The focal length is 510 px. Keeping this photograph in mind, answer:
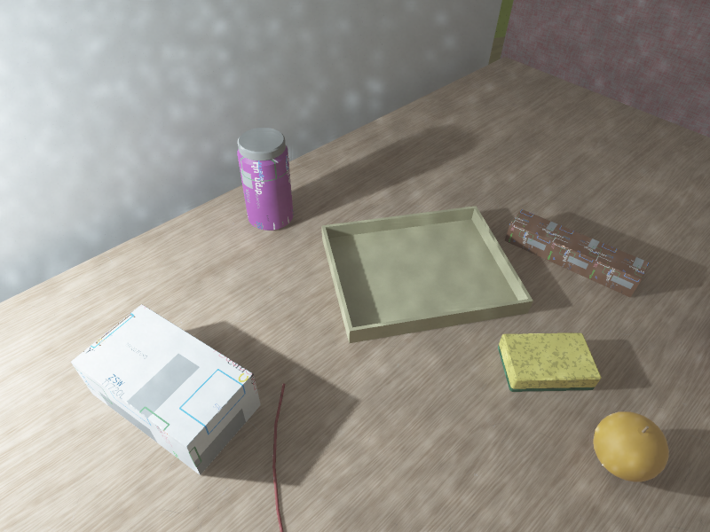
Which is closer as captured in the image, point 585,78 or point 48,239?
point 48,239

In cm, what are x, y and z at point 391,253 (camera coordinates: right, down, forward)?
(5.5, -1.9, 76.0)

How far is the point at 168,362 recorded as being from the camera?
1.786 ft

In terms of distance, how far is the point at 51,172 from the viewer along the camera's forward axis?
688 millimetres

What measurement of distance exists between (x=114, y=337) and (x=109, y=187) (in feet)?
0.967

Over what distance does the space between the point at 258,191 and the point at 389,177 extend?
0.262 metres

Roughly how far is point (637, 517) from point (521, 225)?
40.1cm

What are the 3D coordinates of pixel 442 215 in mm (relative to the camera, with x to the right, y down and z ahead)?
(137, -79, 799)

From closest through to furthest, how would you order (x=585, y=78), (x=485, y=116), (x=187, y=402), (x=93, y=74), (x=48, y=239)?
(x=187, y=402) → (x=93, y=74) → (x=48, y=239) → (x=485, y=116) → (x=585, y=78)

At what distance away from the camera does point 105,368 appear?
0.537 m

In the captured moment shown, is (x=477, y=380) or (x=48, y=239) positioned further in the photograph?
(x=48, y=239)

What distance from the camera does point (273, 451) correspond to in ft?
1.789

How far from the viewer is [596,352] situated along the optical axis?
2.126ft

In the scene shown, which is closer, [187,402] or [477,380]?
[187,402]

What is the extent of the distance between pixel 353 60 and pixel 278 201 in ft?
1.272

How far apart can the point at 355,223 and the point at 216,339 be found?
0.266 m

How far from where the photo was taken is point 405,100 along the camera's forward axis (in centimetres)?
115.6

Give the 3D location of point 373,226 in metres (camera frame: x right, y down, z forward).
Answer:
(0.028, -0.061, 0.783)

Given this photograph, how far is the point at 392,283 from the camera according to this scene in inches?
28.27

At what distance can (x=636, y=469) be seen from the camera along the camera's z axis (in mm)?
498

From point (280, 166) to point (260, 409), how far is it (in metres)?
0.331

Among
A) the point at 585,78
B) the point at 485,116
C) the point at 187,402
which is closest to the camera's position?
the point at 187,402

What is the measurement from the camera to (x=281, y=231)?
0.792 meters
